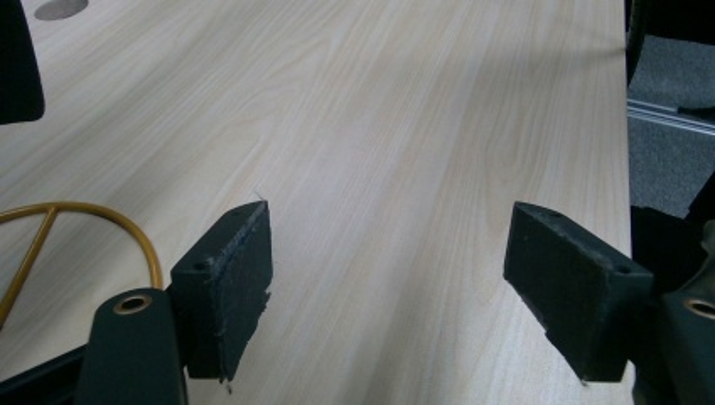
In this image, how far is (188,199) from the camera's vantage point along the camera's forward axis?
0.221 metres

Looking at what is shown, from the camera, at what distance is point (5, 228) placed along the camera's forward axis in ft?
0.694

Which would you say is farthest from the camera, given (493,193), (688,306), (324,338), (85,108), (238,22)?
(238,22)

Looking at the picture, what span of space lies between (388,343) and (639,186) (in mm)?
1222

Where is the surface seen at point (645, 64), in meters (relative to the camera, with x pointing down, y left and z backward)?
(-0.532, -1.108, -1.400)

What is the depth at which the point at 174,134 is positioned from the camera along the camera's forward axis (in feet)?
0.833

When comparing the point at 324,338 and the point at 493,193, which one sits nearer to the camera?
the point at 324,338

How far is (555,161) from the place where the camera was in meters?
0.230

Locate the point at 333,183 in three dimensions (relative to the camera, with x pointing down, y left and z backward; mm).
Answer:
(-12, 15, -225)

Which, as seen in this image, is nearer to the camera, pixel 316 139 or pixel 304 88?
pixel 316 139

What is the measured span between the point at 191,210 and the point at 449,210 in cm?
15.1

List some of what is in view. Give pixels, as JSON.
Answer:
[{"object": "yellow wire stand", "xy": [127, 225]}]

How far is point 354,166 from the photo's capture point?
233 mm

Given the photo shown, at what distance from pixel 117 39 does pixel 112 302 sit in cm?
35.3

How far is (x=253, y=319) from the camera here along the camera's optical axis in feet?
0.289

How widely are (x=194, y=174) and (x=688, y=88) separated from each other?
1.734 metres

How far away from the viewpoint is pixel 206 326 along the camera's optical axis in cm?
7.0

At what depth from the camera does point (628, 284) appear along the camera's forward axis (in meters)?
0.067
